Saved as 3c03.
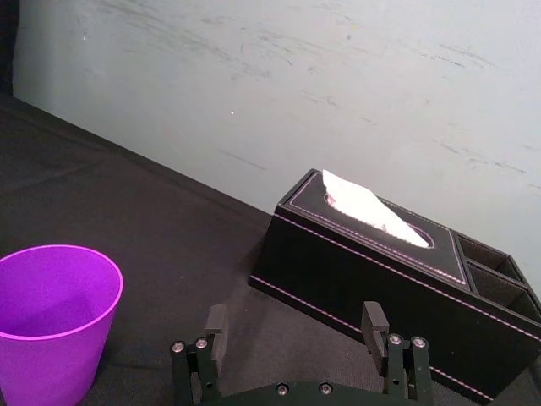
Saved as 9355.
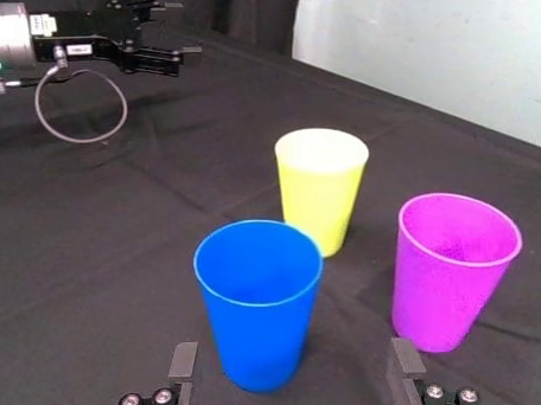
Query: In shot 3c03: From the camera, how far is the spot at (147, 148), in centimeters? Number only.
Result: 81.3
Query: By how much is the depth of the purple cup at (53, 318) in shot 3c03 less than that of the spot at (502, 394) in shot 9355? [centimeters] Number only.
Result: 5.6
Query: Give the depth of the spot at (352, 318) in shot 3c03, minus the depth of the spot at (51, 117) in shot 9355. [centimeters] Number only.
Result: -25.2
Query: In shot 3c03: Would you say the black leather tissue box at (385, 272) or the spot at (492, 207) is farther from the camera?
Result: spot at (492, 207)
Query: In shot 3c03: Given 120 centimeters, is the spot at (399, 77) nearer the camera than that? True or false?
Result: true
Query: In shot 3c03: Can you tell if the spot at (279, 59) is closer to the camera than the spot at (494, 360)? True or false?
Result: false
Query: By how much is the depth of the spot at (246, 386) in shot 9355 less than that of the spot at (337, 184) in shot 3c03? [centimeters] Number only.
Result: 7.4
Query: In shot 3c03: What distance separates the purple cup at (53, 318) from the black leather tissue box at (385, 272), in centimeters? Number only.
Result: 24.0
